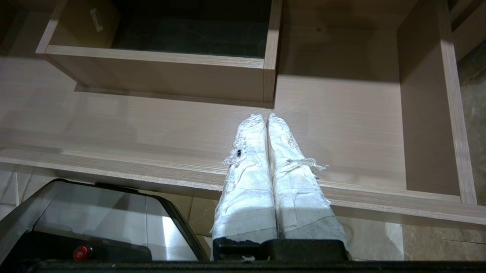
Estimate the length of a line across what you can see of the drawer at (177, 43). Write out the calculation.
Real size: about 41.9 cm
Edge pixels: (44, 34), (276, 51)
Size in the image = sqrt((276 - 44)^2 + (51 - 34)^2) = 233 px
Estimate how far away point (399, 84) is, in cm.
48.1
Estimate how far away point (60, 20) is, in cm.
45.1
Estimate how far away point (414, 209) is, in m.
0.23
